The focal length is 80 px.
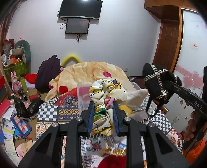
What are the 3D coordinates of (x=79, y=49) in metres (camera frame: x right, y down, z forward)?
(-0.446, -0.639, 1.357)

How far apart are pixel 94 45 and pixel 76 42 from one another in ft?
1.153

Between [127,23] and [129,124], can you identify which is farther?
[127,23]

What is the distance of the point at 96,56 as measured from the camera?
5.050 feet

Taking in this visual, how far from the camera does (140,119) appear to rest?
255mm

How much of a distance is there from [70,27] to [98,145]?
1.498 m

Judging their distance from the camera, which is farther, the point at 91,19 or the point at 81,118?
the point at 91,19

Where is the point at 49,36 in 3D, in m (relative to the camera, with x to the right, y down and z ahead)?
(-0.970, -0.855, 1.004)

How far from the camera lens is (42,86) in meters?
0.600

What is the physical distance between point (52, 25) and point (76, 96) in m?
1.430

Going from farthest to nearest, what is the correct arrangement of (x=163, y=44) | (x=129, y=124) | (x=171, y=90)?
(x=163, y=44), (x=171, y=90), (x=129, y=124)

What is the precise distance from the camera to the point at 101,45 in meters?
1.446

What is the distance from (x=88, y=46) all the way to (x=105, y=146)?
1519 mm

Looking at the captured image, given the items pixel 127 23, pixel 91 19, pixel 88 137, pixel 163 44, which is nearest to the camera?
pixel 88 137

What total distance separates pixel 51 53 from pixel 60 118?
143.9 cm

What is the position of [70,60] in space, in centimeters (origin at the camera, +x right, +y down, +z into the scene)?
(-62.8, -45.0, 138.3)

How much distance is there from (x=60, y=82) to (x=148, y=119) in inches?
25.95

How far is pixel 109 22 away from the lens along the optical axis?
3.986 ft

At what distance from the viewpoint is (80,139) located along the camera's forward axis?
18.3 cm

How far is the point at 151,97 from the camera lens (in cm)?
15.6

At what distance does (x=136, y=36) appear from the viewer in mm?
1531

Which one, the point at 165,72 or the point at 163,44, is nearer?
the point at 165,72

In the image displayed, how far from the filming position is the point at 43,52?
1114 millimetres
